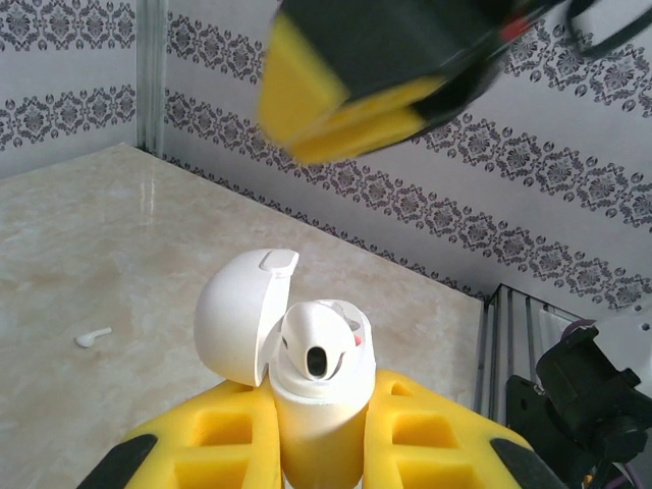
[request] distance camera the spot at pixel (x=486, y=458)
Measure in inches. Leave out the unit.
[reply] 2.2
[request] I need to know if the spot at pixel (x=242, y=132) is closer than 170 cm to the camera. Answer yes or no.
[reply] yes
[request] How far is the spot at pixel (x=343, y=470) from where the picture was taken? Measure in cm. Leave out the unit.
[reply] 7.8
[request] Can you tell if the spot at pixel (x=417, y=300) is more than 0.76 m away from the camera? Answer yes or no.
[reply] no
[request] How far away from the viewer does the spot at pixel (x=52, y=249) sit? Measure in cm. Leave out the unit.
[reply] 48.6
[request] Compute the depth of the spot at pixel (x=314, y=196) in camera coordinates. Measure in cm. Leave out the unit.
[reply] 74.7
